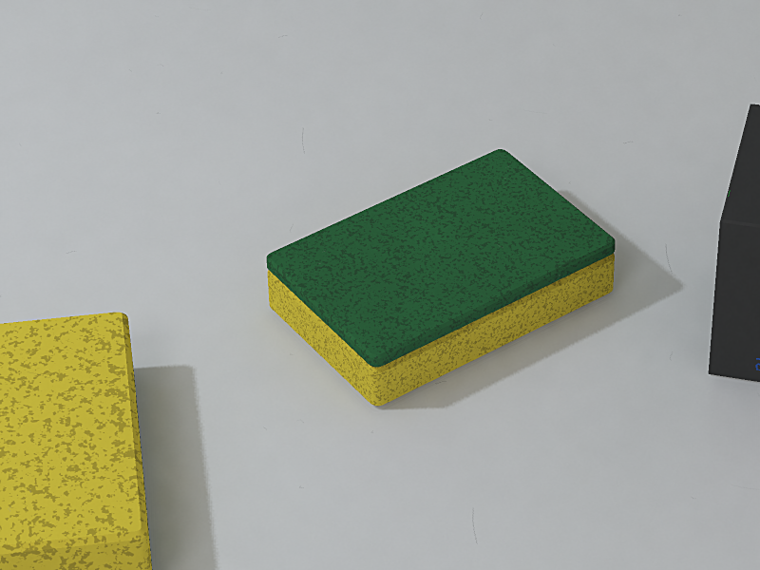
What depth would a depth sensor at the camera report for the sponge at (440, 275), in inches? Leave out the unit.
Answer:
39.2
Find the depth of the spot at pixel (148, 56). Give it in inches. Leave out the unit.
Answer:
45.2
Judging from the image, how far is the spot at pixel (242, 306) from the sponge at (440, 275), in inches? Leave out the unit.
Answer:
3.1
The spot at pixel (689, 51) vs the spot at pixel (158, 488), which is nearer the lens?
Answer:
spot at pixel (158, 488)
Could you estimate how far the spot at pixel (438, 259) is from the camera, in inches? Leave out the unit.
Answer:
39.5
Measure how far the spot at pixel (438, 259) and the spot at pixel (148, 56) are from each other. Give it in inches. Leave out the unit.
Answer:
8.1
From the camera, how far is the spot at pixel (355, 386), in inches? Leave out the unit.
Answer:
38.8
